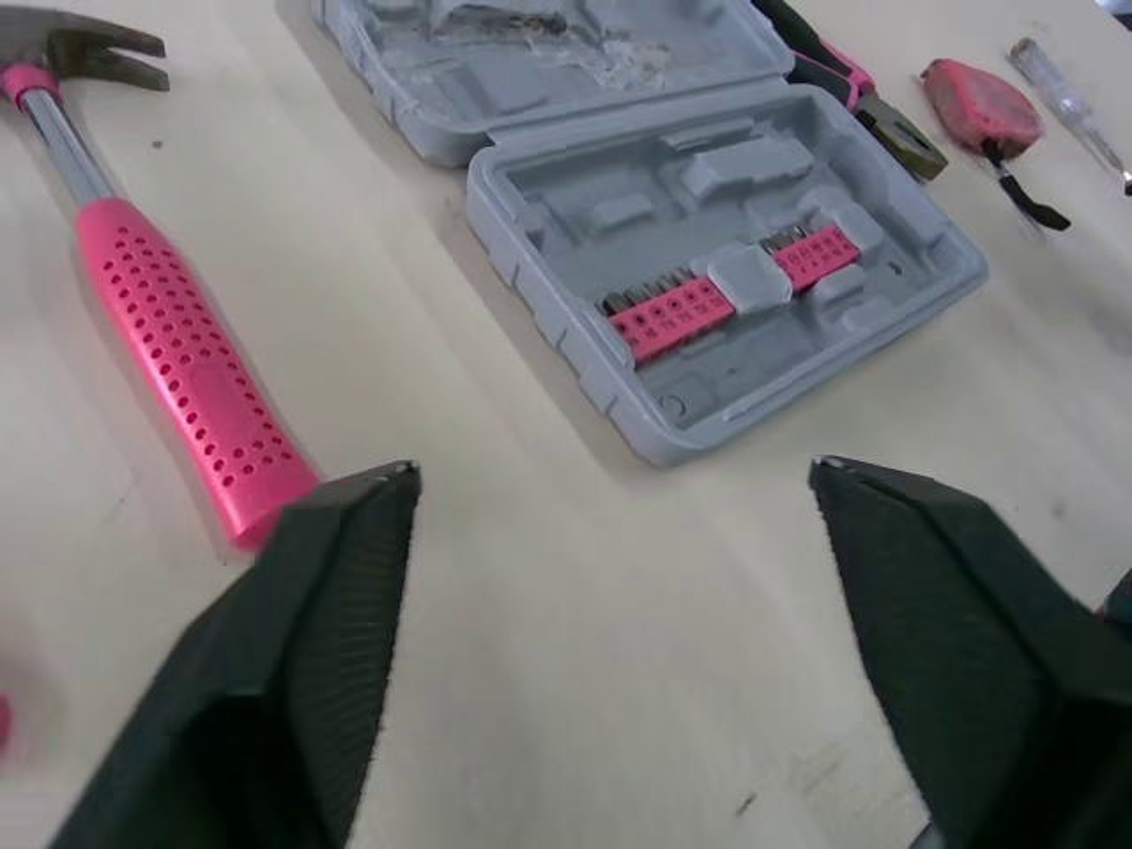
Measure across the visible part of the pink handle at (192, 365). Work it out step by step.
Real size ≈ 2.0 cm
Edge pixels: (152, 387), (231, 344)
Apparent size = sqrt((231 - 152)^2 + (387 - 344)^2) = 90 px
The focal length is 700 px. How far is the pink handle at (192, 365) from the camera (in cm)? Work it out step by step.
Distance from the camera = focal length * real size / apparent size = 700 * 2.0 / 90 = 15.6 cm
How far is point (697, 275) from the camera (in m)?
0.235
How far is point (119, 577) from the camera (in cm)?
14.8
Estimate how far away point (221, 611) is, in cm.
6.5
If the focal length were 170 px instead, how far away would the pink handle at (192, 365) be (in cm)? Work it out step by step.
Distance from the camera = focal length * real size / apparent size = 170 * 2.0 / 90 = 3.8 cm
